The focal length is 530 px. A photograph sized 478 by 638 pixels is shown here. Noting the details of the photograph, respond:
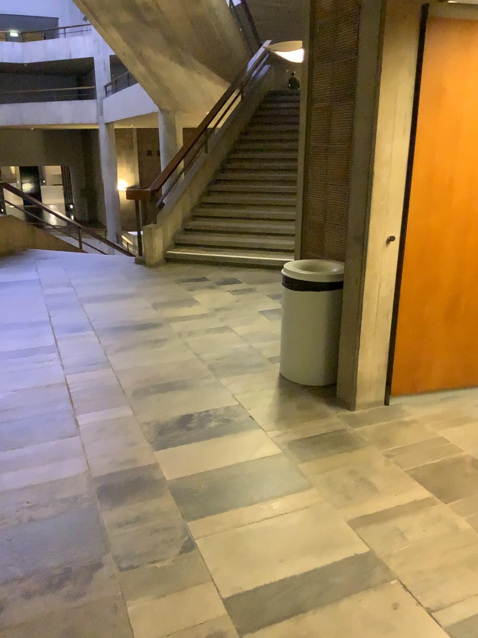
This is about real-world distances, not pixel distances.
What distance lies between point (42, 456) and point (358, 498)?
1.51 m

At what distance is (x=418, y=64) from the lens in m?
2.58

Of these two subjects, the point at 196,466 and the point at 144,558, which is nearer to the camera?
the point at 144,558

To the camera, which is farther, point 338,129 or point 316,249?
point 316,249

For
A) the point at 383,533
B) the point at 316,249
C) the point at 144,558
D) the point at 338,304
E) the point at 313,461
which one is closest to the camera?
the point at 144,558

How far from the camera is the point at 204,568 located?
188 cm

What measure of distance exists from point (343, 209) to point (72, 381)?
2112 millimetres

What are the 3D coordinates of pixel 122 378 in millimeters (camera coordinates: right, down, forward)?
(-752, 433, 3424)

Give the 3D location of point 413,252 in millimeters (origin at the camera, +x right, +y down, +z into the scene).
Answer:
(953, -328, 2871)

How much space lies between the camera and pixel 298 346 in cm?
328

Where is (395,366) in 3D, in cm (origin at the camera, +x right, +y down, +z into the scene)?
(92, 32, 308)

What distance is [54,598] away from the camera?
176 centimetres

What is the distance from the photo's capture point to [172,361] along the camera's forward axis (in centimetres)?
371

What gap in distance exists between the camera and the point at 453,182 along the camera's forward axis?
2.75 meters

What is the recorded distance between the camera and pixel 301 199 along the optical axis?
3.78 m

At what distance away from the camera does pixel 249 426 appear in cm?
287

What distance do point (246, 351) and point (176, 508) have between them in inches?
71.6

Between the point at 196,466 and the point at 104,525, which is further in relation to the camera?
the point at 196,466

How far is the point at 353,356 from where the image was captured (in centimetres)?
294

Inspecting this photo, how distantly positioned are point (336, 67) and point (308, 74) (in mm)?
213

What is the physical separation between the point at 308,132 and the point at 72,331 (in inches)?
94.0

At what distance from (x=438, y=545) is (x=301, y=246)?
2330 millimetres

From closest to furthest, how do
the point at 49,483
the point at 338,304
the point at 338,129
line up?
the point at 49,483, the point at 338,304, the point at 338,129
